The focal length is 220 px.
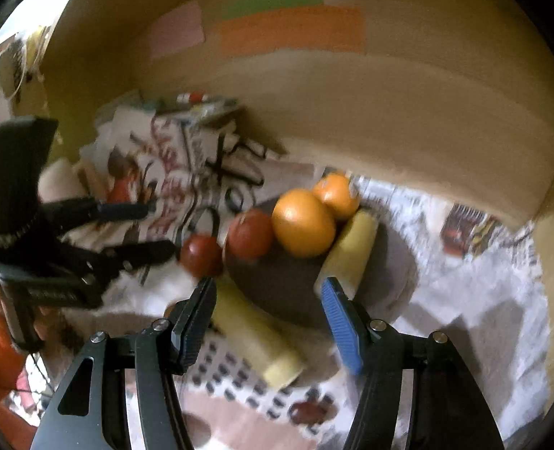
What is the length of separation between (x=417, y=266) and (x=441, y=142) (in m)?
0.158

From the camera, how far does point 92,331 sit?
0.526ft

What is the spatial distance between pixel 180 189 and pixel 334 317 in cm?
27.9

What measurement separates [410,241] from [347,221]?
0.096 m

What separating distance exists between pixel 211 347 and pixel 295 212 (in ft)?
0.475

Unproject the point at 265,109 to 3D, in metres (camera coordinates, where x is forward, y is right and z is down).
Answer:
(0.302, -0.017, -0.173)

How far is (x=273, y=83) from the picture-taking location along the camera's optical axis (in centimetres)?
26.6

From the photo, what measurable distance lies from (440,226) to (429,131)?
13.2 cm

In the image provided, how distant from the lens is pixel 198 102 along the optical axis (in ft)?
1.002

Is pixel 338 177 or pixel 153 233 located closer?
pixel 338 177

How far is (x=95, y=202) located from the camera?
0.154 metres

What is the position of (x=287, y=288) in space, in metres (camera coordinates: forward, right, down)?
(0.201, 0.010, 0.059)

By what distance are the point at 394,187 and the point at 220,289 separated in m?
0.261

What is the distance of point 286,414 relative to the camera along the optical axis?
0.124 meters

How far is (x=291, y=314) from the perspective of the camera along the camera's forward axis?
17.5 centimetres

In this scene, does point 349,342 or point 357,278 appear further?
point 357,278

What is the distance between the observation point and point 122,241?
269 millimetres

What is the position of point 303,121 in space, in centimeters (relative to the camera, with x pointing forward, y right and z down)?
(29.0, 3.8, -14.7)

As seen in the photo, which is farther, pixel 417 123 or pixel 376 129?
pixel 376 129

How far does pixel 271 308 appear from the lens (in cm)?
17.7

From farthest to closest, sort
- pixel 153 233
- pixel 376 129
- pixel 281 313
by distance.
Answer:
pixel 153 233 > pixel 376 129 > pixel 281 313

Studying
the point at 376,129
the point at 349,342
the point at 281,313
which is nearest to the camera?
the point at 349,342

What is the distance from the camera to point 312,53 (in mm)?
214
